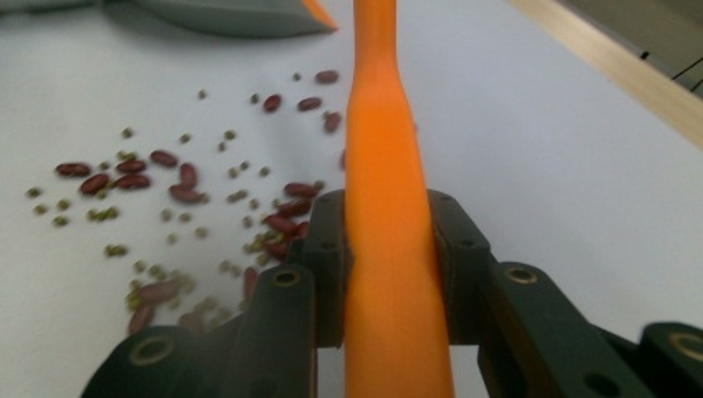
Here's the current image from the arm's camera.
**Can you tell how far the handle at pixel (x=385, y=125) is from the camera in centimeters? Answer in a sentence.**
Seen from the camera, the handle at pixel (x=385, y=125) lies at a depth of 8.6 centimeters.

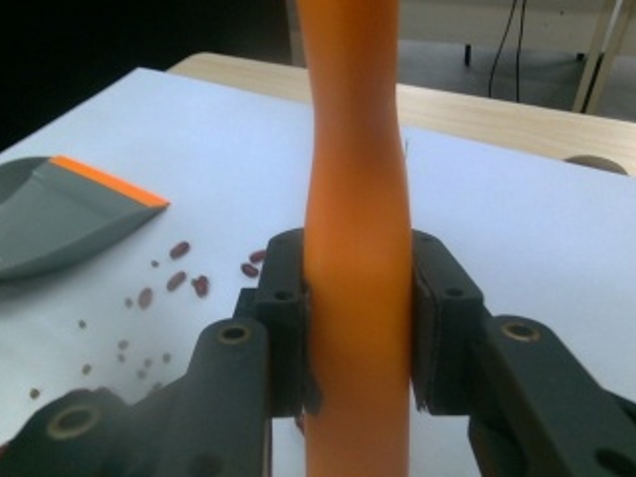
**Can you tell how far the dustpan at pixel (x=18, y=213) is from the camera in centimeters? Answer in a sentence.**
Seen from the camera, the dustpan at pixel (x=18, y=213) lies at a depth of 38.3 centimeters.

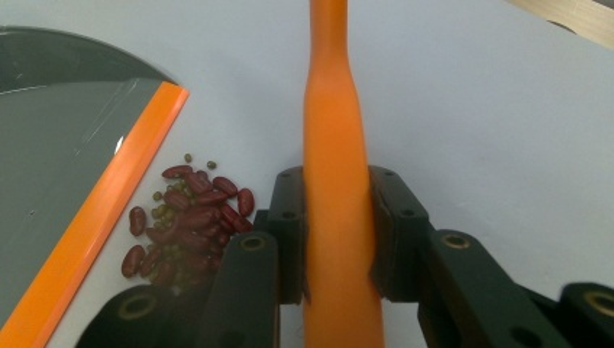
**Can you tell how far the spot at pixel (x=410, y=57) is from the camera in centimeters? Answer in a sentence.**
Seen from the camera, the spot at pixel (x=410, y=57) lies at a depth of 22.7 centimeters.

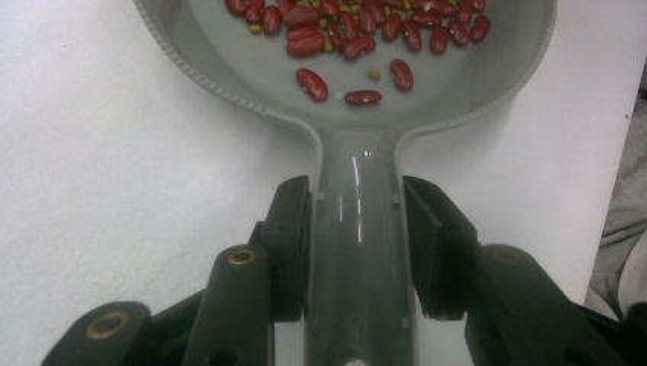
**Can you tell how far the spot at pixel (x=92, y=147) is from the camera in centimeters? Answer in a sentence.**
Seen from the camera, the spot at pixel (x=92, y=147) lies at a depth of 13.1 centimeters.

